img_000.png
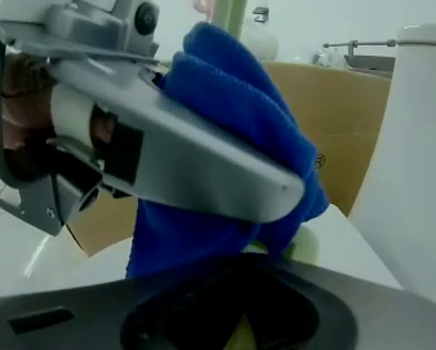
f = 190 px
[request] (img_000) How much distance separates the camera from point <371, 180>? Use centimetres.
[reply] 25.3 centimetres
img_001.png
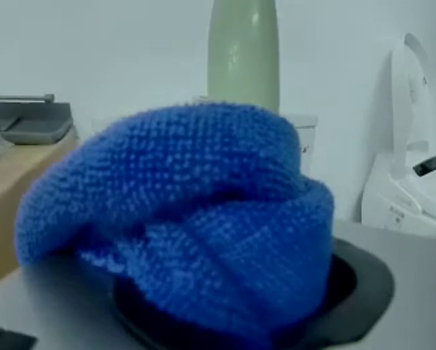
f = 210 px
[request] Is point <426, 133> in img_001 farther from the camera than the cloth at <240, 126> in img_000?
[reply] yes
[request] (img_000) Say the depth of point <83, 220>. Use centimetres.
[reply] 40.6 centimetres
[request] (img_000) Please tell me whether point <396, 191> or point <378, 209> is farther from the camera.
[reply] point <378, 209>
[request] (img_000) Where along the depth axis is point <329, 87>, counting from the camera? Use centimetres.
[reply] 29.6 centimetres
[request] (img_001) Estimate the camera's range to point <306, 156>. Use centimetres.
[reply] 36.7 centimetres
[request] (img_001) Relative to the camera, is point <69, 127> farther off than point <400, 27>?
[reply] no
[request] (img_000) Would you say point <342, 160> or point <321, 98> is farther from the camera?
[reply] point <342, 160>
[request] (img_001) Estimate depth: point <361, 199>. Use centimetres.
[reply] 80.5 centimetres
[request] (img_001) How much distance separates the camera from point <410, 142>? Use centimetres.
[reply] 65.3 centimetres
